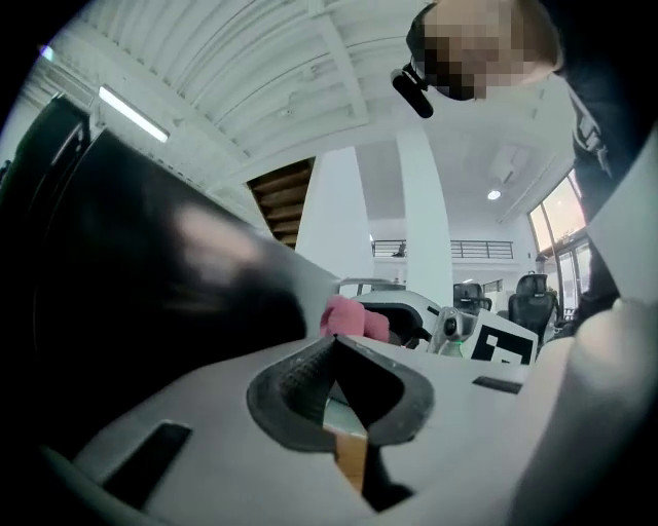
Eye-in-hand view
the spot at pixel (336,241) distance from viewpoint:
77 in.
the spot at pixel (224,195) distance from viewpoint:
99 in.
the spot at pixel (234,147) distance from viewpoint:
66 in.
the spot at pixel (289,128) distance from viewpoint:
59 in.
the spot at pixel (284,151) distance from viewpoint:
62 in.
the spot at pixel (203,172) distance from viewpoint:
82 in.
